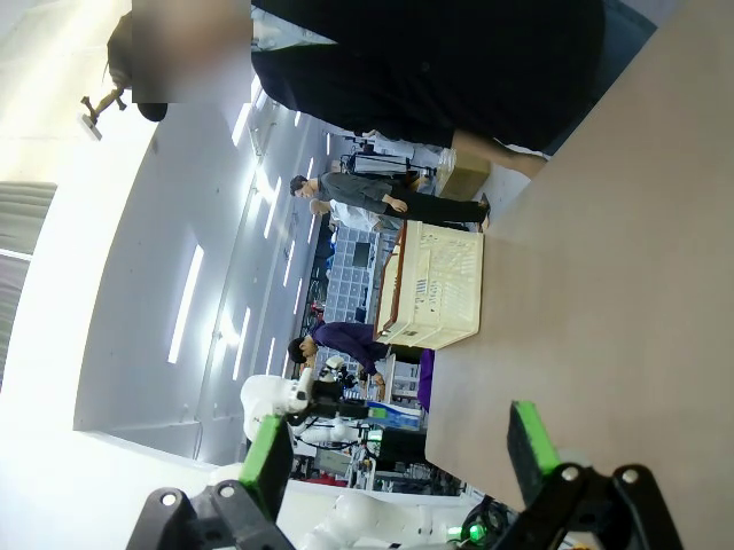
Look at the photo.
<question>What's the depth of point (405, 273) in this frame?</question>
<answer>0.932 metres</answer>
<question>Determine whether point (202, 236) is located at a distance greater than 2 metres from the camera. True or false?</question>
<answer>True</answer>
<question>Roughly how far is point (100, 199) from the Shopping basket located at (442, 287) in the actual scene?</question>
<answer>2.173 metres</answer>
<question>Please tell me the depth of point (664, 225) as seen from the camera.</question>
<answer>0.361 metres</answer>
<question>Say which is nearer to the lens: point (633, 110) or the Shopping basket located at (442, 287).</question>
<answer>Point (633, 110)</answer>
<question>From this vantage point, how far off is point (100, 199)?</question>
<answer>2.084 metres</answer>
